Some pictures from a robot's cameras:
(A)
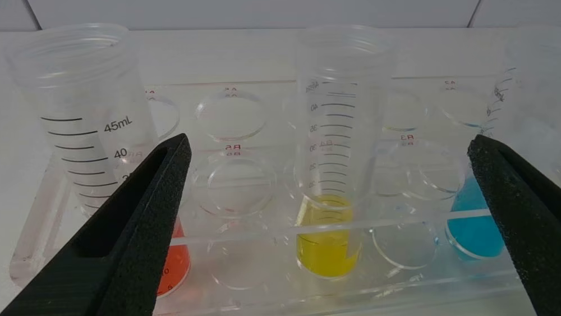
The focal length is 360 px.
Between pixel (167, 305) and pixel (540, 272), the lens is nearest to pixel (540, 272).
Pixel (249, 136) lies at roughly twenty-five centimetres from the camera.
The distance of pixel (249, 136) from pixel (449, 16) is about twenty-three centimetres.
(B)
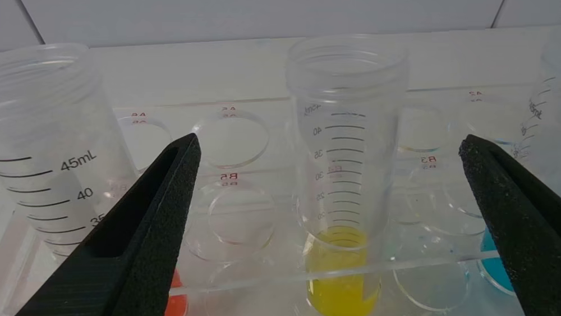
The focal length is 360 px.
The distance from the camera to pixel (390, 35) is thirty centimetres.
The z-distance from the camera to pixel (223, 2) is twenty-eight centimetres.
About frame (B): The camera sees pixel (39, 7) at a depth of twenty-nine centimetres.
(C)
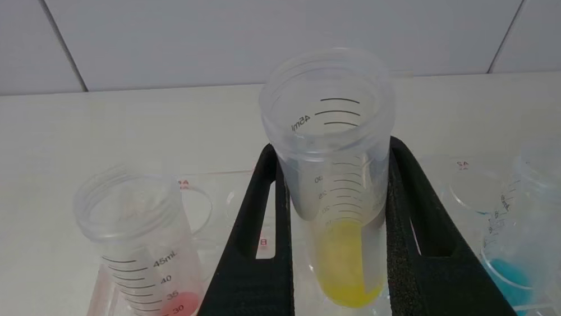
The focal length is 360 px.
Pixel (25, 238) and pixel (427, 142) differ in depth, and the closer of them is pixel (25, 238).
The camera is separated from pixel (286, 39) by thirty-one centimetres.
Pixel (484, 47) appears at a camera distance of thirty-two centimetres.
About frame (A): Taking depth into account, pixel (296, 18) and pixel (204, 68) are ten centimetres apart.
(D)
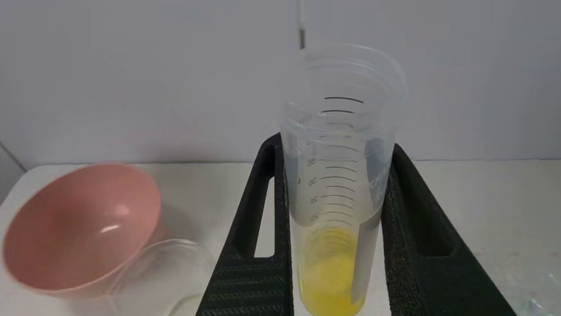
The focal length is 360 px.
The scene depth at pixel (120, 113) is forty-five centimetres.
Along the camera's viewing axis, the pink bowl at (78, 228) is forty-four centimetres out.
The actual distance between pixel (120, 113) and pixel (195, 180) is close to thirteen centimetres.
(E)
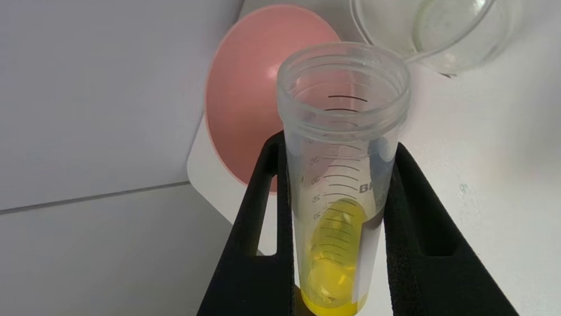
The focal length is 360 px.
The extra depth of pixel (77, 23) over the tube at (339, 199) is nineteen centimetres.
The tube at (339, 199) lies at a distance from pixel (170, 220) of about forty-six centimetres.
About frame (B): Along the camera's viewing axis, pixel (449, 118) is twenty-three centimetres out.
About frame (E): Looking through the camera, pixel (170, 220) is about fifty-two centimetres away.
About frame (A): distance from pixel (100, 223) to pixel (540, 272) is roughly ten centimetres
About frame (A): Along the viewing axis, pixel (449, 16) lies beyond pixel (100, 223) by twenty-four centimetres.
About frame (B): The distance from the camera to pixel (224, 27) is thirty centimetres.
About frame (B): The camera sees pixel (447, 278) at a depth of sixteen centimetres.
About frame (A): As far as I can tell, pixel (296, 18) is thirty-two centimetres from the camera.
